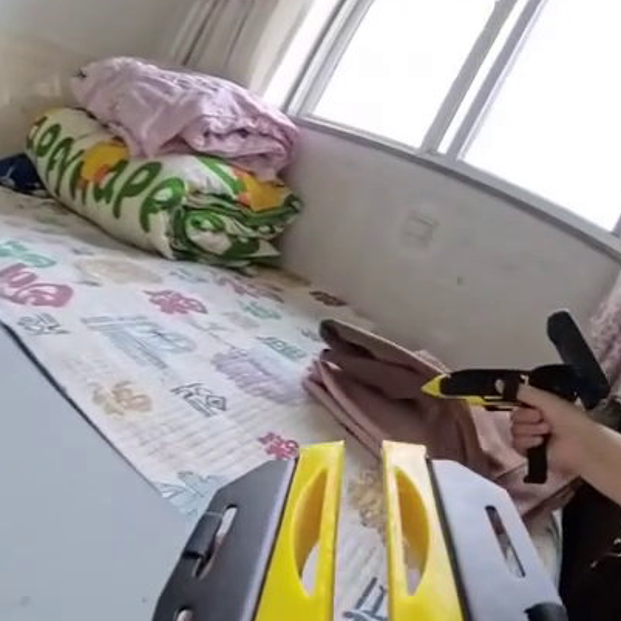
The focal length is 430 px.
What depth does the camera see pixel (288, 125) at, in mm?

About 1590 millimeters.

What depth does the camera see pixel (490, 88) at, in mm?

About 1577 millimeters.

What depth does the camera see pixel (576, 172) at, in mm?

About 1457 millimeters.

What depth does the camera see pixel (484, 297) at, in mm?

About 1371 millimeters.

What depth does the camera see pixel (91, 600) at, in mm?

About 220 millimeters.

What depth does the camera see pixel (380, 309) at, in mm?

About 1559 millimeters.

